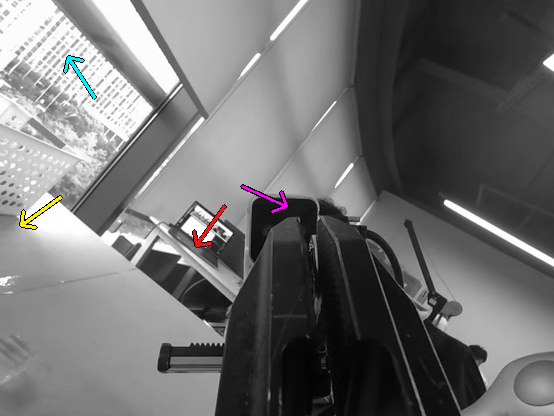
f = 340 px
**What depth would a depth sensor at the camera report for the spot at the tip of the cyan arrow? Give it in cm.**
147.0 centimetres

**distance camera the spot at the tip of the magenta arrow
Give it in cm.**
18.6 centimetres

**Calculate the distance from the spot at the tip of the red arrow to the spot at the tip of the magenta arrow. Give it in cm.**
154.0 centimetres

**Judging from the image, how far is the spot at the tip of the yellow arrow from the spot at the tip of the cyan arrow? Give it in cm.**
133.9 centimetres

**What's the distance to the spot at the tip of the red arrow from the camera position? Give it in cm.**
166.4 centimetres

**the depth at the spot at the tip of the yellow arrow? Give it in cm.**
46.4 centimetres

